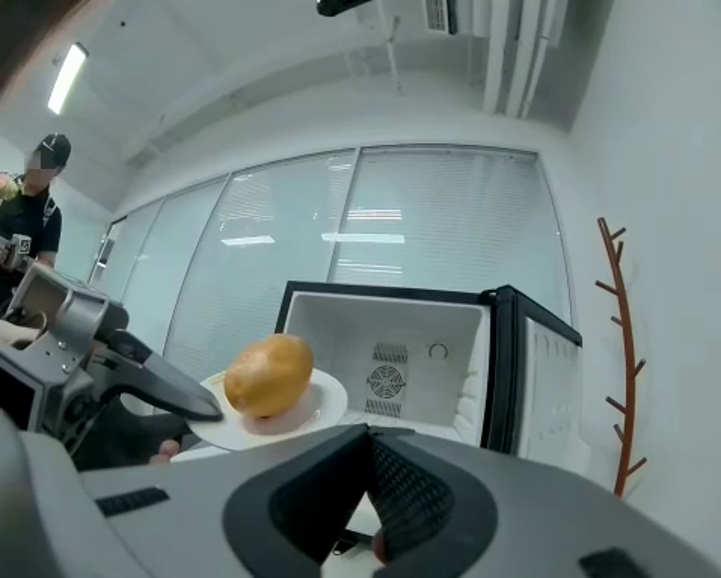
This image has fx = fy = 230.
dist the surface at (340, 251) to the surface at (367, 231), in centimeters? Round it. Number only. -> 16
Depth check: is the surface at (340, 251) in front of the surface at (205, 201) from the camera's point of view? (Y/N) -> Y
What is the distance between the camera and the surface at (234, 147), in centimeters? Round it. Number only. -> 175
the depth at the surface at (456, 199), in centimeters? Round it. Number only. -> 101
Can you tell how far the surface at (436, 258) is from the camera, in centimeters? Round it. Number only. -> 92
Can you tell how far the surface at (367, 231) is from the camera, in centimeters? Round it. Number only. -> 106
